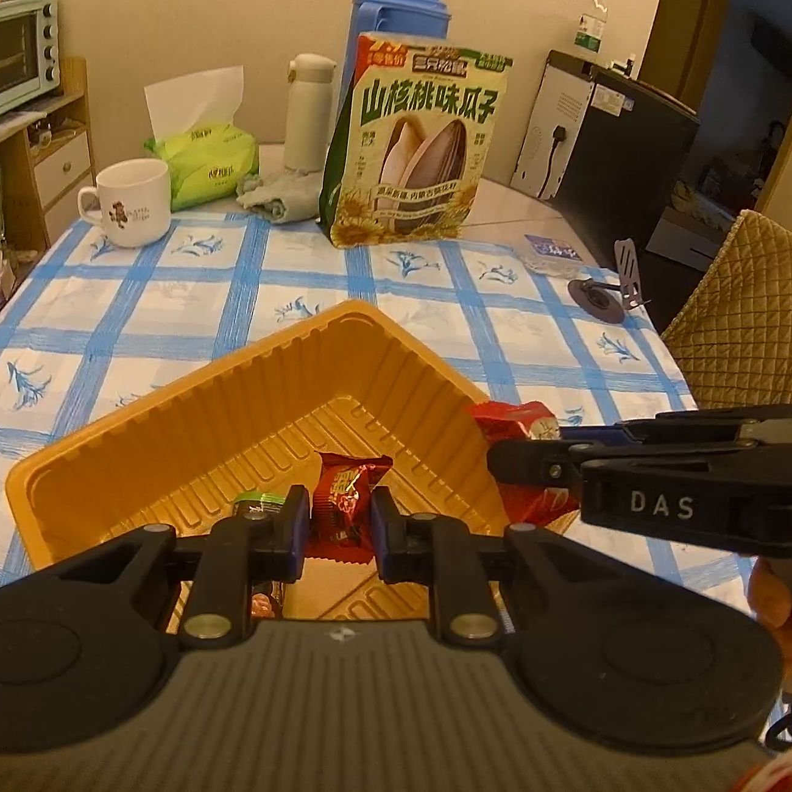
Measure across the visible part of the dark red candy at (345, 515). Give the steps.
Actual span ≈ 3.7 cm
Opposite edges: (338, 561), (356, 457)
Span in pixels = √((356 - 338)² + (561 - 457)²) = 106 px
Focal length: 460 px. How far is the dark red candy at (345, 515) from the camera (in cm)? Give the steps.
Distance from the camera = focal length · actual span / span in pixels = 460 · 3.7 / 106 = 16.1 cm
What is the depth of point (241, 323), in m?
0.395
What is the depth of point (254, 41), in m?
0.869
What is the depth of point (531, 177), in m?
0.972
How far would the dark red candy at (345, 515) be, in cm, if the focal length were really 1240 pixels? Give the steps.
Distance from the camera = focal length · actual span / span in pixels = 1240 · 3.7 / 106 = 43.3 cm
